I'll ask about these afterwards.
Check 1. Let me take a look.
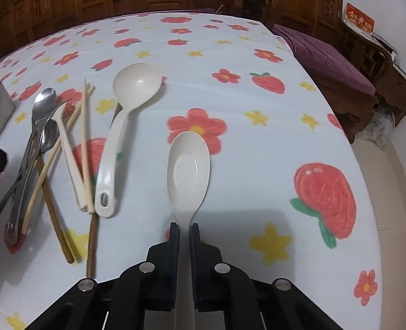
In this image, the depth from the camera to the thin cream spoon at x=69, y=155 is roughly 5.7 inches.
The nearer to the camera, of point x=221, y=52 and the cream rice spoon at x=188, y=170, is the cream rice spoon at x=188, y=170.
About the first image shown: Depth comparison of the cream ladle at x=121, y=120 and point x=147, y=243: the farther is the cream ladle at x=121, y=120.
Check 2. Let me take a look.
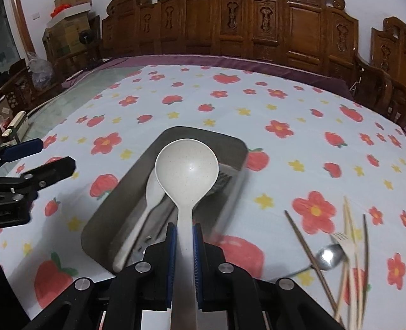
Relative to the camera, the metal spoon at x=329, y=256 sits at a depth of 6.6 inches.
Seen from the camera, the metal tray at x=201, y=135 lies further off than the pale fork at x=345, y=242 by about 3.8 inches.
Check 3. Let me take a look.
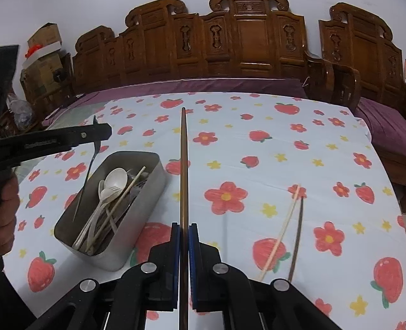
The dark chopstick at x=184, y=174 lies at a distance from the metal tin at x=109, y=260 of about 6.5 inches.
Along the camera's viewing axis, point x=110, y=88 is 60.6 inches out.
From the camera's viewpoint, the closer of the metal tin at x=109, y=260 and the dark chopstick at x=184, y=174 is the dark chopstick.
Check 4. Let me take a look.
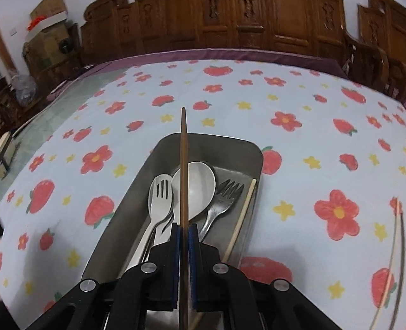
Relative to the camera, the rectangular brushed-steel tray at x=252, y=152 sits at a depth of 8.2 inches.
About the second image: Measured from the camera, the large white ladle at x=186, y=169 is 6.3 inches away.
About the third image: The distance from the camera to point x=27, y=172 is 19.0 inches.
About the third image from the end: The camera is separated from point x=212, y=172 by 6.3 inches.
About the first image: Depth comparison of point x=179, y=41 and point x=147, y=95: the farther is point x=179, y=41.
